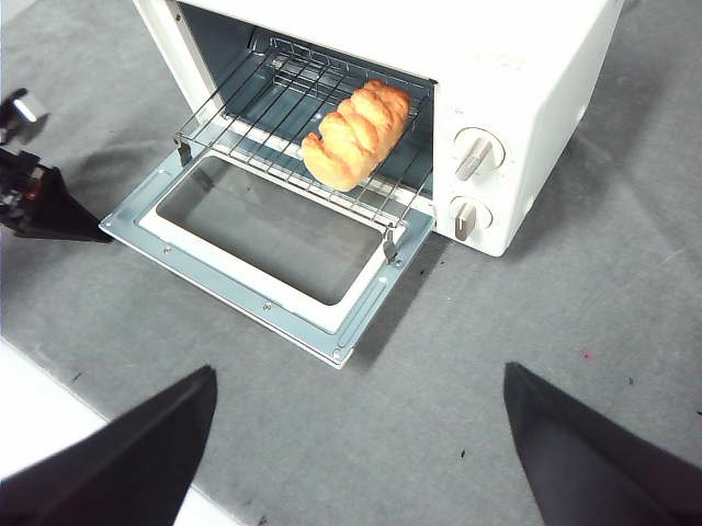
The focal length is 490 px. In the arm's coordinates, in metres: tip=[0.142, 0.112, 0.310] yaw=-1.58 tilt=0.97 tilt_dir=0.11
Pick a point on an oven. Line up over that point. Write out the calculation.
Oven: pixel (527, 66)
Where the gripper would land: (423, 523)
Offset right in the image ≈ 0.088 m
Offset up in the image ≈ 0.227 m
Image right, in the arm's axes = (cos(yaw), sin(yaw)) = (cos(-1.58), sin(-1.58)) = (-0.009, -1.000)
Image up, in the arm's axes = (-sin(yaw), cos(yaw)) = (1.000, -0.009)
Move = offset right × image right + offset up × image up = 0.088 × (-0.009, -1.000) + 0.227 × (1.000, -0.009) = (0.226, -0.090) m
New position = tip + move = (0.142, 0.112) + (0.226, -0.090) = (0.368, 0.022) m
Length of the move = √(0.226² + (-0.090)²) = 0.243 m
Lined up already (within 0.02 m)? 0.243 ≥ 0.02, so no
